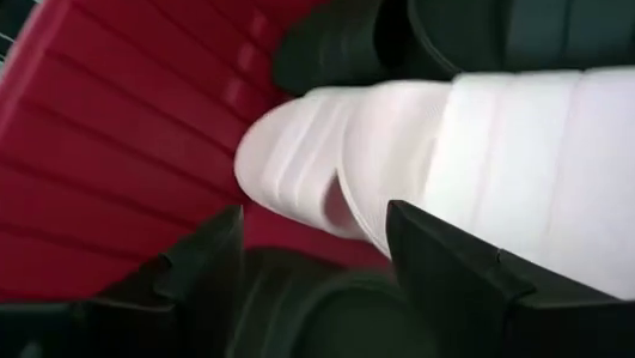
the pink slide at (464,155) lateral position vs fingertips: right: 2.8 inches
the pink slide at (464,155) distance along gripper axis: 2.3 inches
